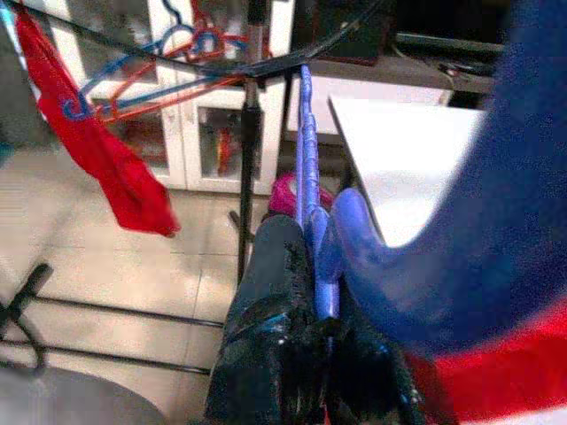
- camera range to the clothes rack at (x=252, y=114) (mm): 595
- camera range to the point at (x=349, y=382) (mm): 66
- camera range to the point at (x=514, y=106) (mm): 64
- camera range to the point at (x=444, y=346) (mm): 69
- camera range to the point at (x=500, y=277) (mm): 66
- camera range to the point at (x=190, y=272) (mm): 1132
